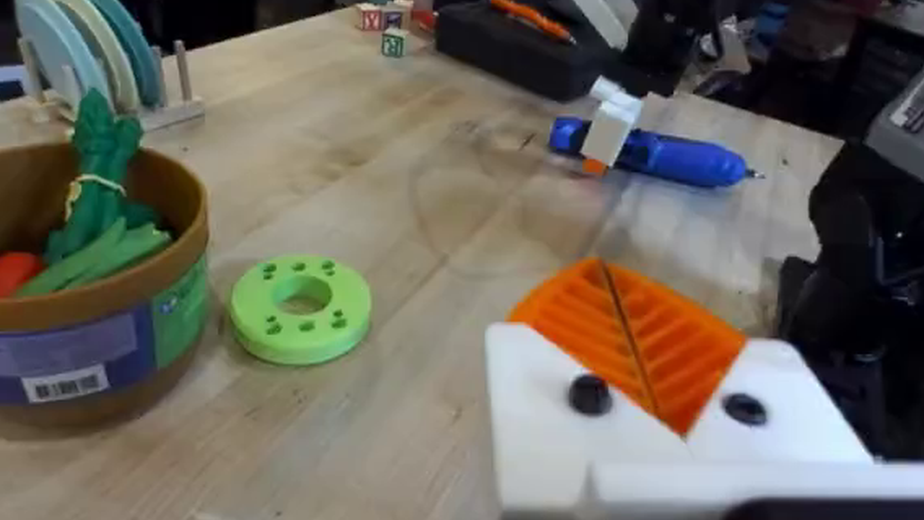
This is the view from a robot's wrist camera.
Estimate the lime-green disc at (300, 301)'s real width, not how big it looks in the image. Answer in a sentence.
A gripper closing on the lime-green disc at (300, 301) needs an opening of about 83 mm.
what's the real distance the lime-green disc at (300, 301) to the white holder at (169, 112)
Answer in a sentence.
As the crow flies, the lime-green disc at (300, 301) to the white holder at (169, 112) is 290 mm.
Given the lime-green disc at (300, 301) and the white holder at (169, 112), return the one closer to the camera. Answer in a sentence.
Depth-wise, of the lime-green disc at (300, 301) and the white holder at (169, 112), the nearer is the lime-green disc.
